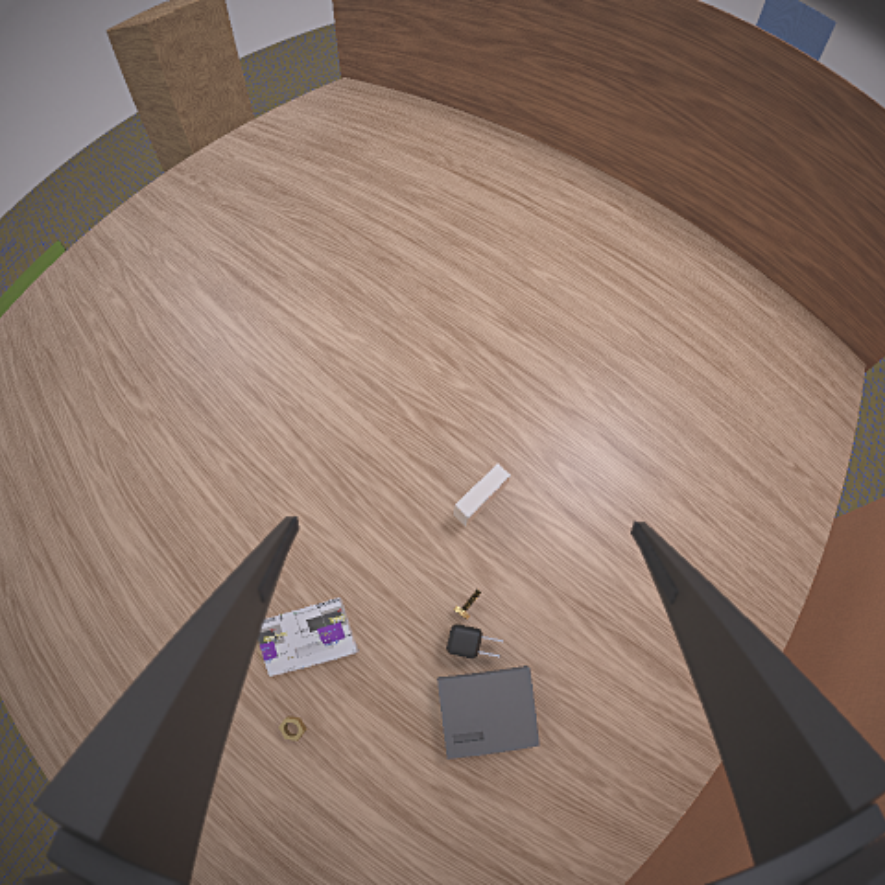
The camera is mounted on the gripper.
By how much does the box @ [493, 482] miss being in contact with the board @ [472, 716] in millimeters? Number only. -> 127
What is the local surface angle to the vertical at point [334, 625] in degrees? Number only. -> 89
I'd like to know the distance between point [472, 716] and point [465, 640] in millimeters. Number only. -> 64
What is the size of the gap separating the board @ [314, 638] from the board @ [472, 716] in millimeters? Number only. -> 68
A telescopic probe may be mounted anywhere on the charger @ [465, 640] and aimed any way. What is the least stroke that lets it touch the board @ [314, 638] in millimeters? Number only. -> 73
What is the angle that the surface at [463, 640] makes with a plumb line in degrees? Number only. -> 89
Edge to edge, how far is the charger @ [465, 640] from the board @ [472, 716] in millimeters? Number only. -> 12
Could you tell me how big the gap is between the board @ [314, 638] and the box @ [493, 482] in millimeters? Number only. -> 122
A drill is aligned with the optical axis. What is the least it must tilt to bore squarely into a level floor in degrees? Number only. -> 23
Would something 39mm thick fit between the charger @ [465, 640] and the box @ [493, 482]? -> yep
